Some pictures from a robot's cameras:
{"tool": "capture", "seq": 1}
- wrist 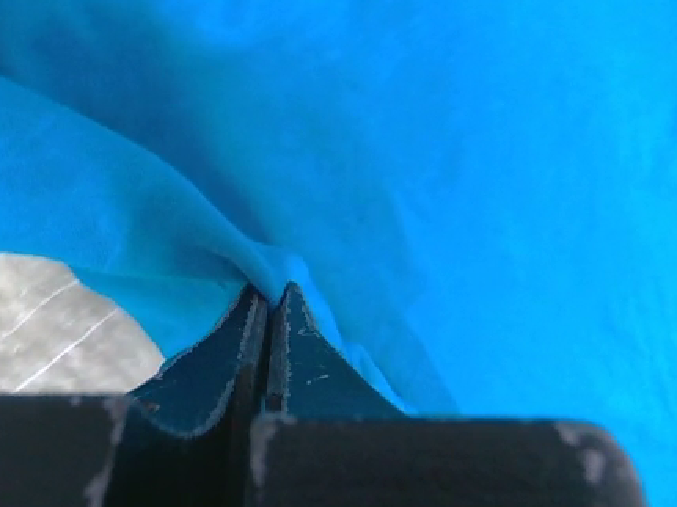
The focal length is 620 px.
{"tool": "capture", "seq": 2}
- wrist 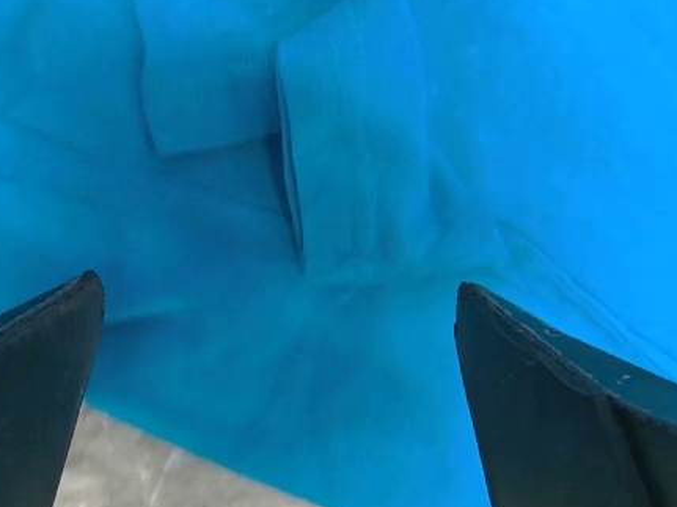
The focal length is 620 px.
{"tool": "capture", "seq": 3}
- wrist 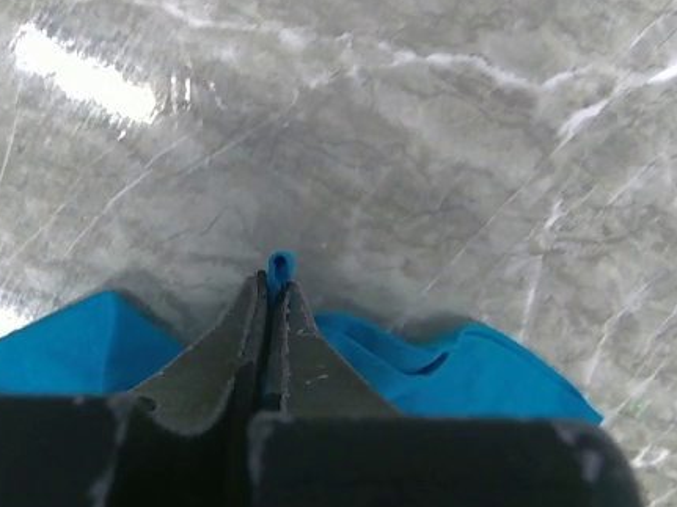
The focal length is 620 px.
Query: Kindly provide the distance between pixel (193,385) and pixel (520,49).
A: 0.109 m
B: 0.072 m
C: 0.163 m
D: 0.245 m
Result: C
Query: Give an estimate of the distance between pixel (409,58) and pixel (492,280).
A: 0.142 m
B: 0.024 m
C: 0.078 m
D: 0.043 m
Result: C
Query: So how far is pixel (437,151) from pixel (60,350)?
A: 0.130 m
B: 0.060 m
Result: A
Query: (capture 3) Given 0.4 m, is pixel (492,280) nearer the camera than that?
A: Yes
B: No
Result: A
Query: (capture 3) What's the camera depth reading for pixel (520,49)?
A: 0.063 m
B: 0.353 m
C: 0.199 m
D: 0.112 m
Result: C
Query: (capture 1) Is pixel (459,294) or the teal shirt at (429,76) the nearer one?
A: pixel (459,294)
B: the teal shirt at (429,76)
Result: B
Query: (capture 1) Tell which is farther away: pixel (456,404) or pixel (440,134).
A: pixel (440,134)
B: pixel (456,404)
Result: B
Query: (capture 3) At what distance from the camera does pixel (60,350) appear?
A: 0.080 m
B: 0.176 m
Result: B
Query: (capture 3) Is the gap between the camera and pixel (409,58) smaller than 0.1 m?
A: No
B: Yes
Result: A
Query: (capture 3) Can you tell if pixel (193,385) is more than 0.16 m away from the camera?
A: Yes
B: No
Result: B
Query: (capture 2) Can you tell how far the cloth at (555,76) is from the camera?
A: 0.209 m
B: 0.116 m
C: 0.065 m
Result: A
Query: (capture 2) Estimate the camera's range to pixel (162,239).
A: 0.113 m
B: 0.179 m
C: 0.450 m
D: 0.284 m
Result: B
